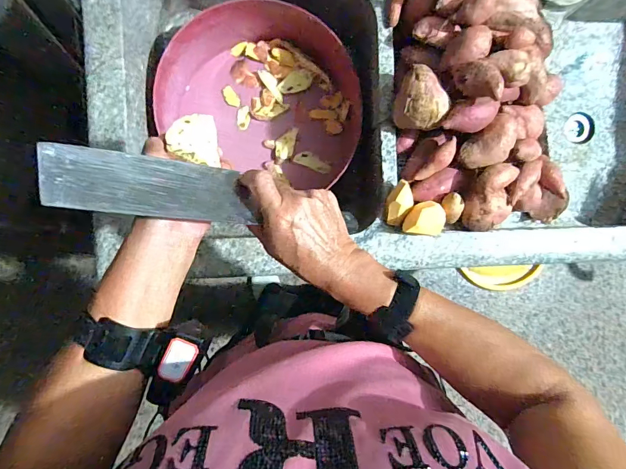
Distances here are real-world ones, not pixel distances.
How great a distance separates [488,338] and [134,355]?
30.1 centimetres

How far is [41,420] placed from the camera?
0.293 meters

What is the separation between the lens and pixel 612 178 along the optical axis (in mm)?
812

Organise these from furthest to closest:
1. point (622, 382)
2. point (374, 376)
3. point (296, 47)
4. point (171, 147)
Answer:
1. point (622, 382)
2. point (296, 47)
3. point (171, 147)
4. point (374, 376)

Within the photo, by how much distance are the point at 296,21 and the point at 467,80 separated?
0.357m

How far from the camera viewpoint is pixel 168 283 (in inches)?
13.77

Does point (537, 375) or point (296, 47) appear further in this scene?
point (296, 47)

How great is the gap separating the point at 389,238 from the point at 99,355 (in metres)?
0.411

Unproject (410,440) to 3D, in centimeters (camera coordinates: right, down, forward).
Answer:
(5.6, 11.7, 21.4)

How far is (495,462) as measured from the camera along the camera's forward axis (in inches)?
8.25

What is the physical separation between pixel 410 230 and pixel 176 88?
1.585 ft

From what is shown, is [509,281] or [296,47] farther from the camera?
[509,281]

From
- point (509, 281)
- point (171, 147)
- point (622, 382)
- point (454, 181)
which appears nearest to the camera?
point (171, 147)

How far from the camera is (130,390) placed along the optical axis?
339 millimetres

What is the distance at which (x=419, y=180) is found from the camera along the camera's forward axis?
569mm

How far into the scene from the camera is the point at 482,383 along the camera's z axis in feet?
1.057

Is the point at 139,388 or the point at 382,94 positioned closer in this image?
the point at 139,388

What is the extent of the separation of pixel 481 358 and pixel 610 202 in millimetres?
733

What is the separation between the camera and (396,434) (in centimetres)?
21.9

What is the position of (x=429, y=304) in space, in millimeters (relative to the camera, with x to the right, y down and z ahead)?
(109, 65, 349)

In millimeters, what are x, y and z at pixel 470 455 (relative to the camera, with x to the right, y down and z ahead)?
(88, 123, 207)

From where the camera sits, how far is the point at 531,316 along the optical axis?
137.8 cm

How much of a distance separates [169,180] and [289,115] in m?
0.478
